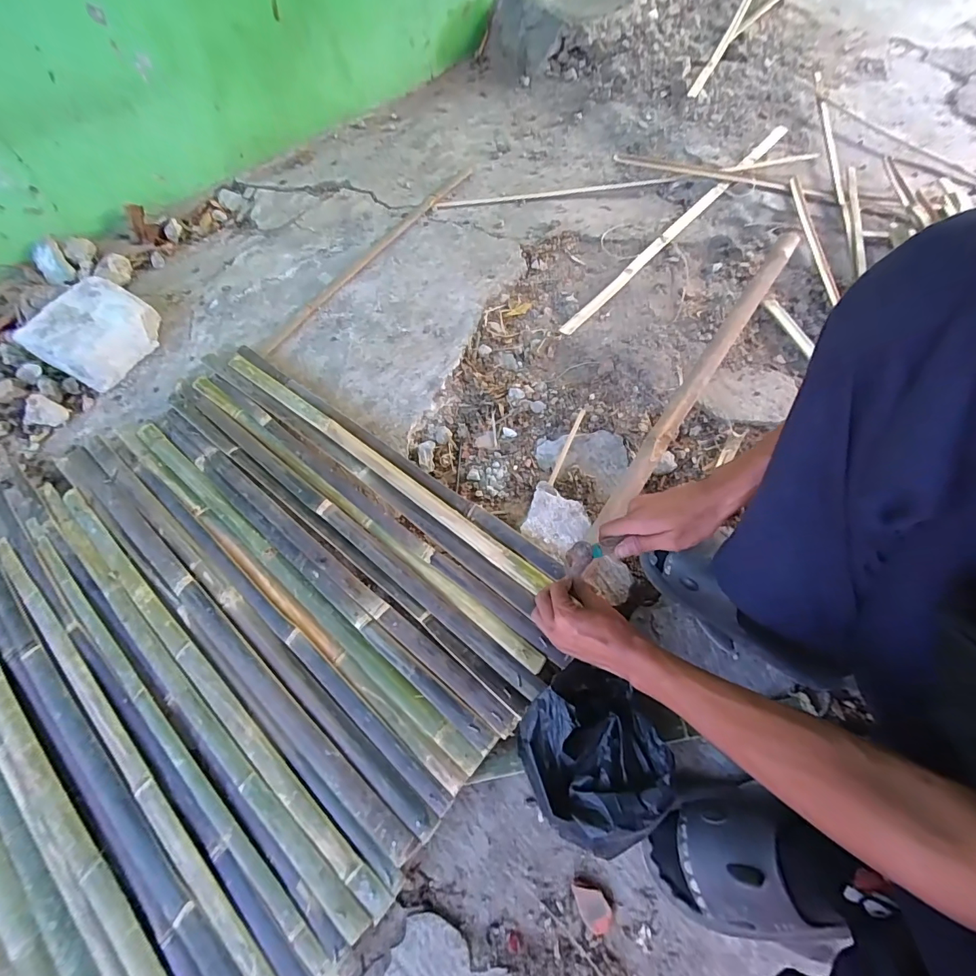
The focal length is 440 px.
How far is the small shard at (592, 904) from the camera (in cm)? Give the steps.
Opposite edges: (578, 879), (603, 936)
Real span ≈ 7.3 cm
Span in pixels = √((603 − 578)² + (936 − 879)²) = 62 px
Depth = focal length × real span / span in pixels = 440 × 7.3 / 62 = 51.8 cm
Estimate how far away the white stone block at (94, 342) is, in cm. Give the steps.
Opposite edges: (55, 368), (136, 296)
Real span ≈ 24.6 cm
Span in pixels = √((136 − 55)² + (368 − 296)²) = 108 px
Depth = focal length × real span / span in pixels = 440 × 24.6 / 108 = 100.2 cm
